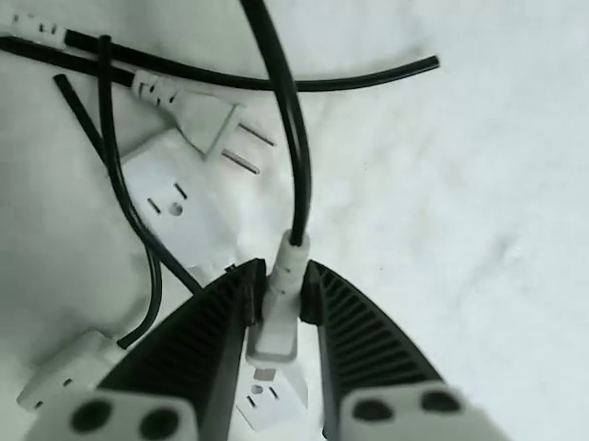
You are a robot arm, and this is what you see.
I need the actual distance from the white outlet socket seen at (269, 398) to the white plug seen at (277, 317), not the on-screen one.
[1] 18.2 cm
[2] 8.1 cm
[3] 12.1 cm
[2] 8.1 cm

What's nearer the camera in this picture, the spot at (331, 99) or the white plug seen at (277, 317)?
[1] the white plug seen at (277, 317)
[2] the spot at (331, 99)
[1] the white plug seen at (277, 317)

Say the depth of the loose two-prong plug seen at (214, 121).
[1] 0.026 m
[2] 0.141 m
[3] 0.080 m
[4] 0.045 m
[2] 0.141 m

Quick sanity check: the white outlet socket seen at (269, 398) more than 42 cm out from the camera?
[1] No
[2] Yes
[1] No

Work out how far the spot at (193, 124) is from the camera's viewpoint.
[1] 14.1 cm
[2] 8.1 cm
[1] 14.1 cm

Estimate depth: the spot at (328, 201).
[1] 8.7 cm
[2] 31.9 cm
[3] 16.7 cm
[3] 16.7 cm

